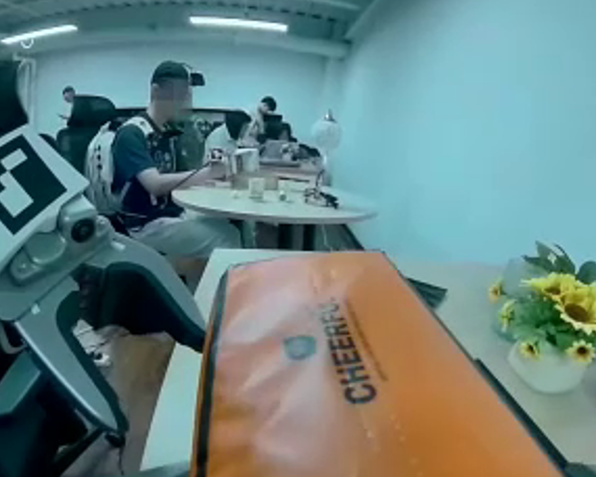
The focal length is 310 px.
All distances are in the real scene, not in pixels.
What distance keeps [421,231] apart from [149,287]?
181.2 cm

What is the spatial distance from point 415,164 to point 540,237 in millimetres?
1215

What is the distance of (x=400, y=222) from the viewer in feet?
7.092

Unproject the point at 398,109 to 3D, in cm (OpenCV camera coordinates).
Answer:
(73.7, -104.3, 240.3)

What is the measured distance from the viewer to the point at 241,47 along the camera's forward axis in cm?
491.3

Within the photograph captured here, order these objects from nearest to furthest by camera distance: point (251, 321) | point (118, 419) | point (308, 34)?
1. point (251, 321)
2. point (118, 419)
3. point (308, 34)

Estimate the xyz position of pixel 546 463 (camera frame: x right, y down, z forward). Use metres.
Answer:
(0.060, 0.055, 0.048)

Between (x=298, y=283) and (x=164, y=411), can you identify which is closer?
(x=298, y=283)

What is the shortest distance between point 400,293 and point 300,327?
0.042 metres

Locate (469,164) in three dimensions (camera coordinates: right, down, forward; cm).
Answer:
(81.6, -40.3, 141.7)

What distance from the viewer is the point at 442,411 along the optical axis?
0.071 m

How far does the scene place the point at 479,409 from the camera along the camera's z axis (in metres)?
0.069

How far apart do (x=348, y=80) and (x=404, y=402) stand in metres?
4.651

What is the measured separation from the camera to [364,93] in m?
3.356

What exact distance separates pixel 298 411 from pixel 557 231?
45.48 inches

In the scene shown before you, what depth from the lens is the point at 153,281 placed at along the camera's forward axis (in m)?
0.250

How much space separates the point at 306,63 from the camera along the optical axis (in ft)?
16.347

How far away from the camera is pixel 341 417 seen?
76 mm

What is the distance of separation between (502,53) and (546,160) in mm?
645

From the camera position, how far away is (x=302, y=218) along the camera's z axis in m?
1.218

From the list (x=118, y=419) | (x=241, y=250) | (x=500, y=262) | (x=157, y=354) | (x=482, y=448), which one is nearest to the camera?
(x=482, y=448)

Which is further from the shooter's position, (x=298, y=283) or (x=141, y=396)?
(x=141, y=396)

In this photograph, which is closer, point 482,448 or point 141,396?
point 482,448
